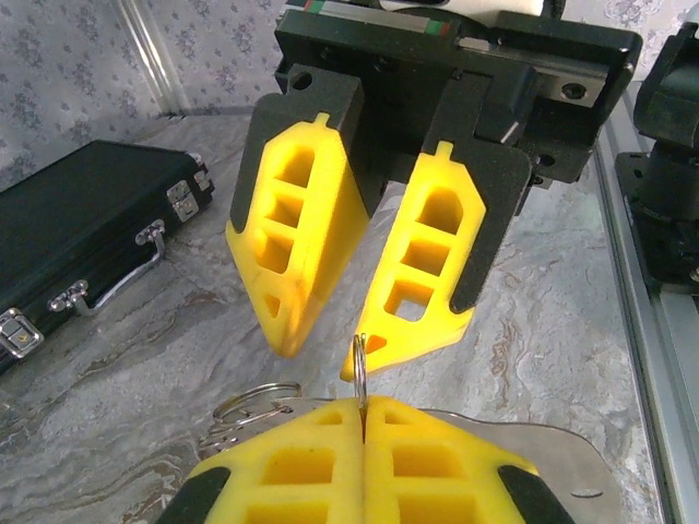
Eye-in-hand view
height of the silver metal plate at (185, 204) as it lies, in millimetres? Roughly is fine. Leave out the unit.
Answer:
53
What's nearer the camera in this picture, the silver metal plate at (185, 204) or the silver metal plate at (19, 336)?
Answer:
silver metal plate at (19, 336)
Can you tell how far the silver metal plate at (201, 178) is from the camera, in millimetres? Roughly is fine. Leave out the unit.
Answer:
481
